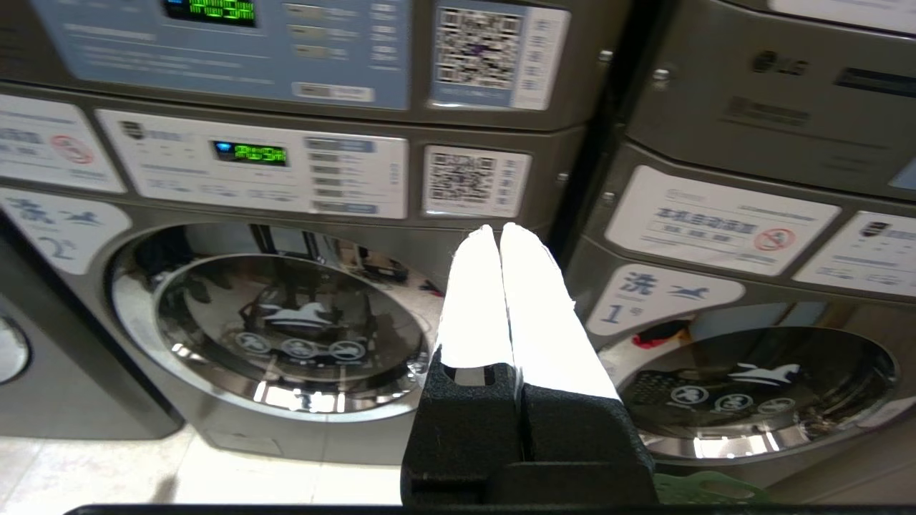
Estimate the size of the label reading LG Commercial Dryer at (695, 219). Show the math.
True size ≈ 19.4 cm
Endpoints: (621, 204), (808, 244)
Apparent size = √((808 − 621)² + (244 − 204)²) = 191 px
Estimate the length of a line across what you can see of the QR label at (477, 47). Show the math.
True size ≈ 6.6 cm
Endpoints: (436, 43), (518, 52)
Apparent size = √((518 − 436)² + (52 − 43)²) = 82 px
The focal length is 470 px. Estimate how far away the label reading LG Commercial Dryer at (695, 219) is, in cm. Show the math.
Depth = focal length × true size / apparent size = 470 × 19.4 / 191 = 47.7 cm
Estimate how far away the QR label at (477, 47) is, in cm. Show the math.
Depth = focal length × true size / apparent size = 470 × 6.6 / 82 = 37.8 cm
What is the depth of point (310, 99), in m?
0.40
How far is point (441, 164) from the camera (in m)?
0.46
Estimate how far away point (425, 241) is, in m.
0.54
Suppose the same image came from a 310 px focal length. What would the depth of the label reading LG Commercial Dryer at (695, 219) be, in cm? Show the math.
Depth = focal length × true size / apparent size = 310 × 19.4 / 191 = 31.5 cm
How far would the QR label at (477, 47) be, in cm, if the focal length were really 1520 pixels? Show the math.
Depth = focal length × true size / apparent size = 1520 × 6.6 / 82 = 122.3 cm
